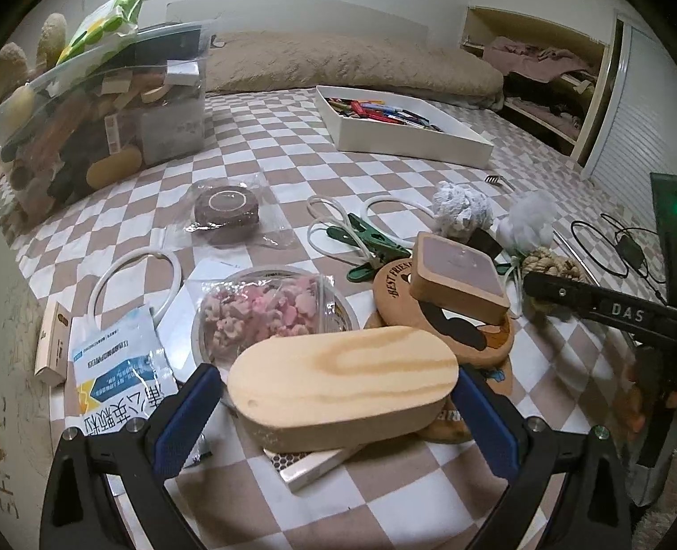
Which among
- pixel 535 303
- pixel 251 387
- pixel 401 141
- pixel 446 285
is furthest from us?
pixel 401 141

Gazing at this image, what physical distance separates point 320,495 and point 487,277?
0.16m

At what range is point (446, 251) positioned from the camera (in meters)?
0.17

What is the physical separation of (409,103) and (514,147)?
1.059 feet

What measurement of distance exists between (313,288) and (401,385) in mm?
76

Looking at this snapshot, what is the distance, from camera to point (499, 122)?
81.6 cm

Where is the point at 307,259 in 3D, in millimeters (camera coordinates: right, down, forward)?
(-22, -11, 190)

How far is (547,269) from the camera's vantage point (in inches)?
6.67

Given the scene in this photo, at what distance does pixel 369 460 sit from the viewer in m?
0.10

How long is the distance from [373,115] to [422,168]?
0.23m

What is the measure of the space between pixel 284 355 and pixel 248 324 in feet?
0.12

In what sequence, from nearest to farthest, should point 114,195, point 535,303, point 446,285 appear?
point 446,285
point 535,303
point 114,195

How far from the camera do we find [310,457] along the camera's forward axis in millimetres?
88

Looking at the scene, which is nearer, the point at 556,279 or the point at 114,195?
the point at 556,279

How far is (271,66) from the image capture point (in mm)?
611

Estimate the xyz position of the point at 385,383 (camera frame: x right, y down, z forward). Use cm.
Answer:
(1.7, 3.9, 9.2)

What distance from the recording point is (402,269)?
17.4 centimetres

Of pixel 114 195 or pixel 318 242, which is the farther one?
pixel 114 195

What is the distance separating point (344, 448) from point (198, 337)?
8.5cm

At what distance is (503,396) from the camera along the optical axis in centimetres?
7.8

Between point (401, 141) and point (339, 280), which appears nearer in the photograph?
point (339, 280)

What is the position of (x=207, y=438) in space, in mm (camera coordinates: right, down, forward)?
(-61, 75, 100)

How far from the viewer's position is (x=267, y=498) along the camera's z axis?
0.09 metres
